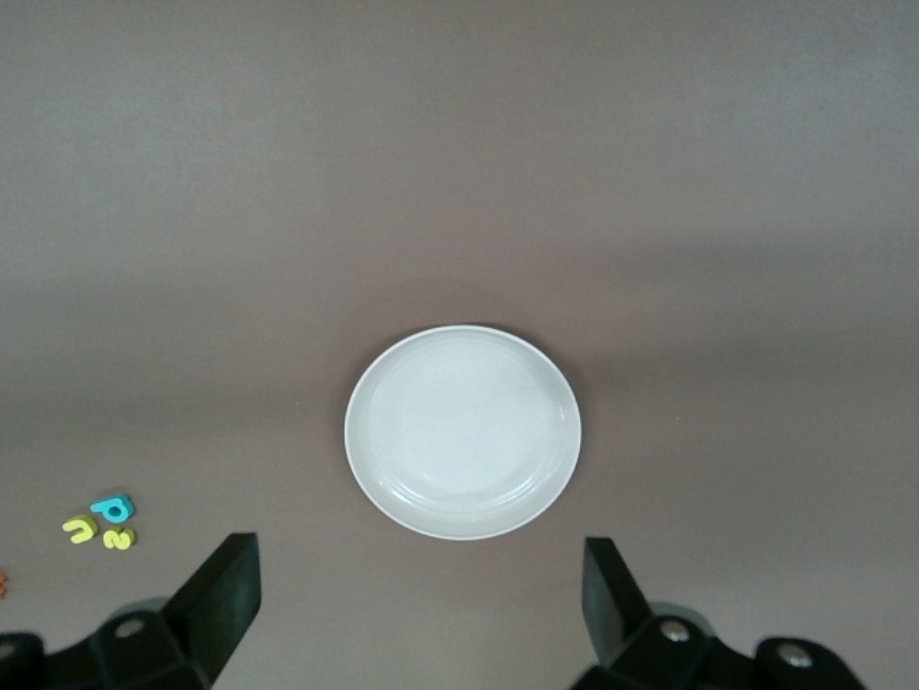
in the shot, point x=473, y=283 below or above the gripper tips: above
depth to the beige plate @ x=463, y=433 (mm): 487
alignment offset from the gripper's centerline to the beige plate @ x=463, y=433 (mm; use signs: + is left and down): [-14, 53]
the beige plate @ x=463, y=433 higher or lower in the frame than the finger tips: higher
